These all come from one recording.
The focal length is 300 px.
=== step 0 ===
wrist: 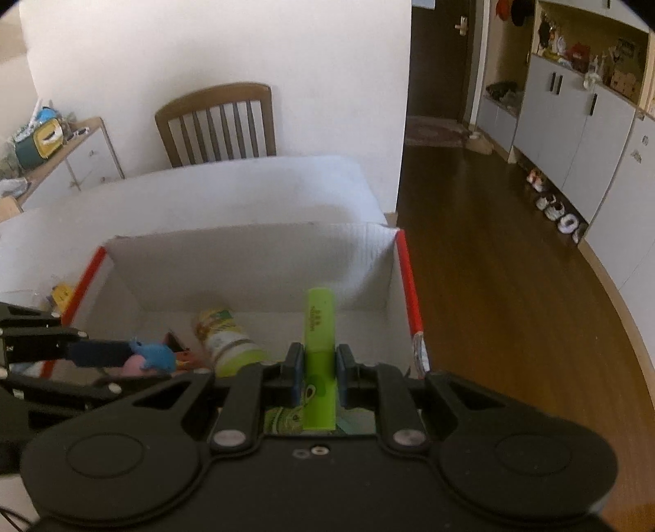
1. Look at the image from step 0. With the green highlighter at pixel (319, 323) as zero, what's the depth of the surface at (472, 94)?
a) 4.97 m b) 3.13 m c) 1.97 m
c
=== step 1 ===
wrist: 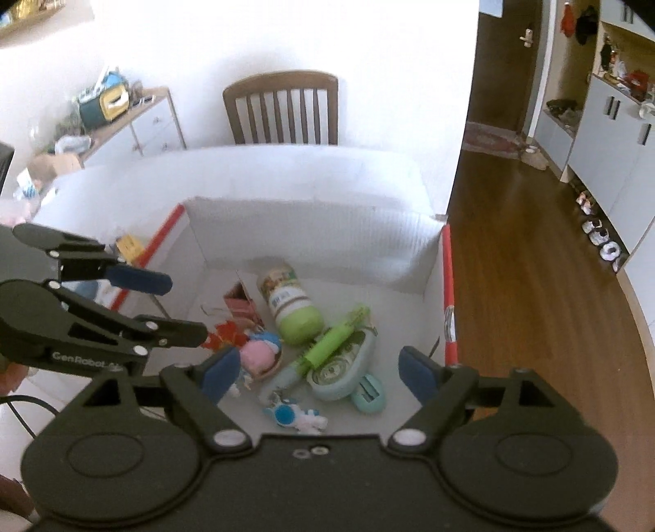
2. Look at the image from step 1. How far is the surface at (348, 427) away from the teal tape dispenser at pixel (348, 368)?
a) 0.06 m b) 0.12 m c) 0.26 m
a
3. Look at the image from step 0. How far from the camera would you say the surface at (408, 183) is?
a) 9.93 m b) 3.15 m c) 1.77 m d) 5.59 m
c
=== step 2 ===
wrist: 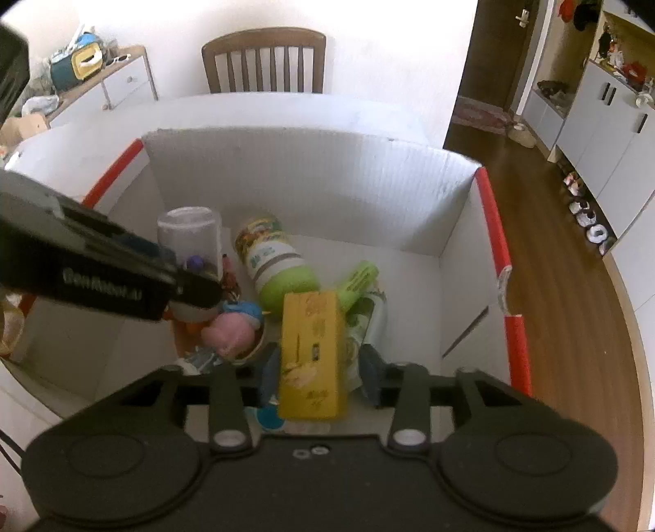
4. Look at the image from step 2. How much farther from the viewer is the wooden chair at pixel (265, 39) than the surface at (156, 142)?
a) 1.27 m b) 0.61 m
b
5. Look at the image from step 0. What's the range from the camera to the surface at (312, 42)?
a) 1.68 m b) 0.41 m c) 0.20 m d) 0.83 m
d
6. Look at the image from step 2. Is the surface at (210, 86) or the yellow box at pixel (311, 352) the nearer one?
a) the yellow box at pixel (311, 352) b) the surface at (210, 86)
a
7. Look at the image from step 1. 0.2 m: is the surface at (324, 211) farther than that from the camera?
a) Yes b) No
a
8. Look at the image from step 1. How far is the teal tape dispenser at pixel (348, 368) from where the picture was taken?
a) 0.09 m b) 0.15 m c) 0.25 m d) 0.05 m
c
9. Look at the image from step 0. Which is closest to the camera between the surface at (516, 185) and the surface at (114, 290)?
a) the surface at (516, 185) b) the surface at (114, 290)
b
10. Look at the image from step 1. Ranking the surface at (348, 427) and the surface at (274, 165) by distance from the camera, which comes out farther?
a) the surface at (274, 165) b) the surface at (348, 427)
a
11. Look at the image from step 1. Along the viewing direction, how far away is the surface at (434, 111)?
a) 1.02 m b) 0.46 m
a
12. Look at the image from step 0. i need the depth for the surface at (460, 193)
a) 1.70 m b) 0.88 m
a
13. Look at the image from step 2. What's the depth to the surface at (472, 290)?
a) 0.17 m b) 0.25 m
a
